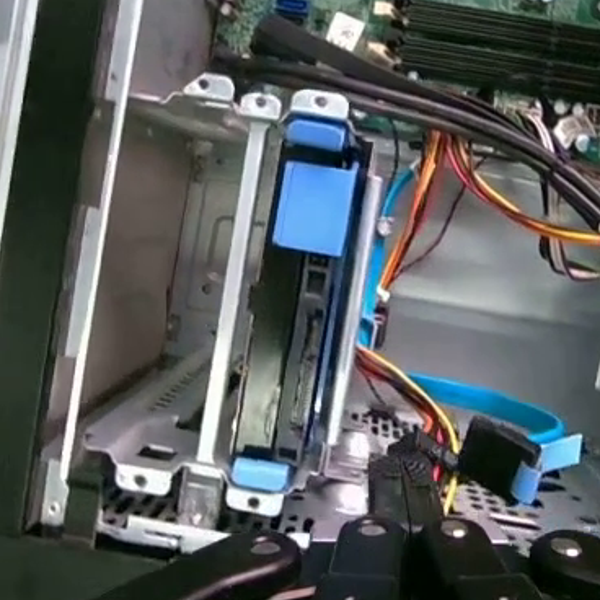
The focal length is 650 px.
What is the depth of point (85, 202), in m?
0.19
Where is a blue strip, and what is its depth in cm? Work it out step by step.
Pixel: (251, 473)
Opposite edges: (231, 471), (289, 479)
Size in pixels = sqrt((289 - 231)^2 + (479 - 471)^2) = 59 px
True size ≈ 1.8 cm
Distance = focal length * true size / size in pixels = 650 * 1.8 / 59 = 19.8 cm
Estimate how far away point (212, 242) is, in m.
0.35
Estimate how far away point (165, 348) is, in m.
0.35
